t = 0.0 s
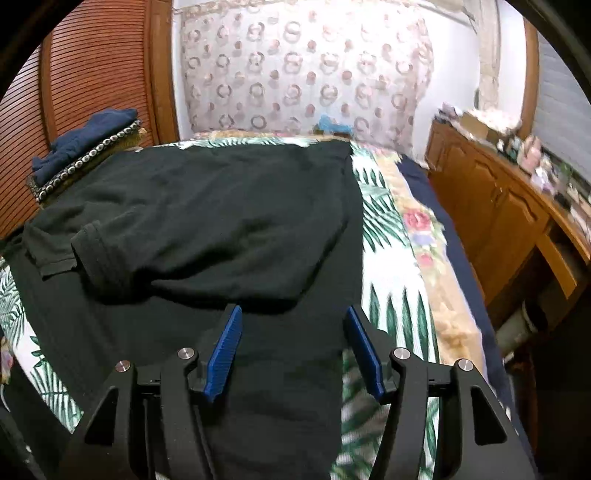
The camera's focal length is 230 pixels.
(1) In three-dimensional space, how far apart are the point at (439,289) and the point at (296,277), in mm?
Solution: Looks like 485 millimetres.
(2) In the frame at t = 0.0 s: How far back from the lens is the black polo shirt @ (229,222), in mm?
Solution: The camera is 171 millimetres from the black polo shirt @ (229,222).
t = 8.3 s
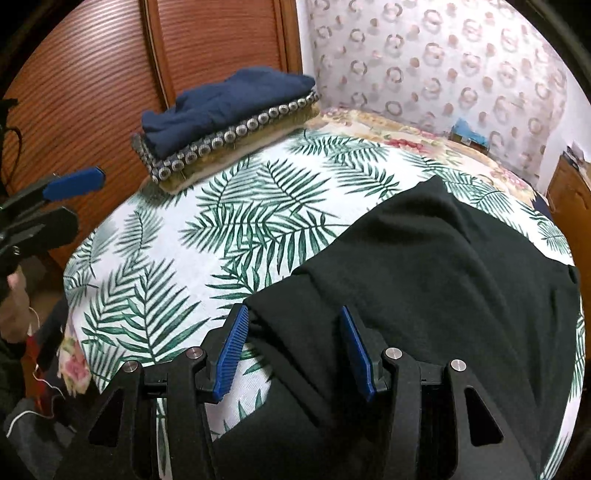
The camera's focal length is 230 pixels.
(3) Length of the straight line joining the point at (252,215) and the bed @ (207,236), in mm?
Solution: It comes to 53 millimetres.
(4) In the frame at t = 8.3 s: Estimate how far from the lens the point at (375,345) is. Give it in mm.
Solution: It's 83 millimetres away.
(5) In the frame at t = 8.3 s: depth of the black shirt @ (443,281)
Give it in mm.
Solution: Estimated at 144 millimetres.
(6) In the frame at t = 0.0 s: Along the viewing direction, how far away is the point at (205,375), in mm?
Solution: Estimated at 67 millimetres.
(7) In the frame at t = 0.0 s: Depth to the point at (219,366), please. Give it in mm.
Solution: 77 millimetres, roughly.
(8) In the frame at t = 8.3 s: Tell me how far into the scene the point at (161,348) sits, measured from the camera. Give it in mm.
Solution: Approximately 148 millimetres.
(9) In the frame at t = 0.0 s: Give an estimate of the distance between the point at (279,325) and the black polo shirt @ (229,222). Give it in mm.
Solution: Around 89 millimetres.
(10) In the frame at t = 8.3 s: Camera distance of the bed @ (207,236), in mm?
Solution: Its depth is about 230 millimetres.
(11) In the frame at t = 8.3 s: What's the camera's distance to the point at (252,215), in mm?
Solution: 243 millimetres.
